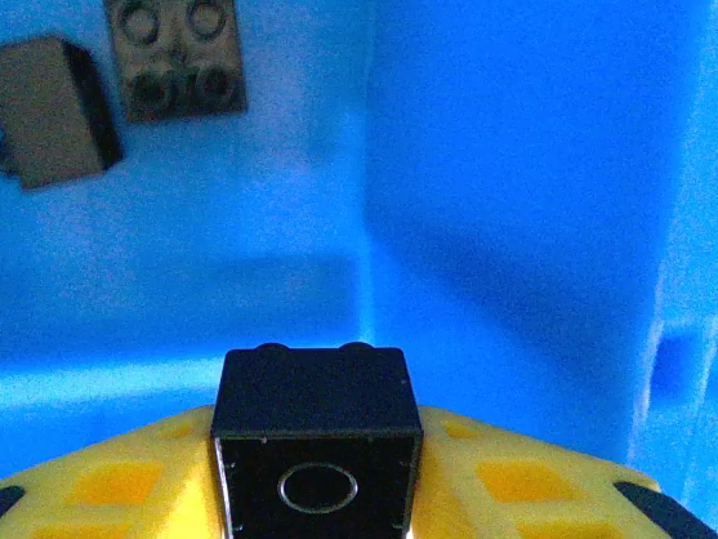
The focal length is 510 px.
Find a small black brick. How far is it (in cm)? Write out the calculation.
Pixel: (315, 395)
Endpoints: (214, 446), (420, 446)
Apparent size = 420 - 214 = 206 px
Actual size: about 3.1 cm
Distance from the camera = focal length * actual size / apparent size = 510 * 3.1 / 206 = 7.7 cm
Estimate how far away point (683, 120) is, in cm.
7.3
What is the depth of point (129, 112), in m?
0.14
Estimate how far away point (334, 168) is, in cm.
16.2
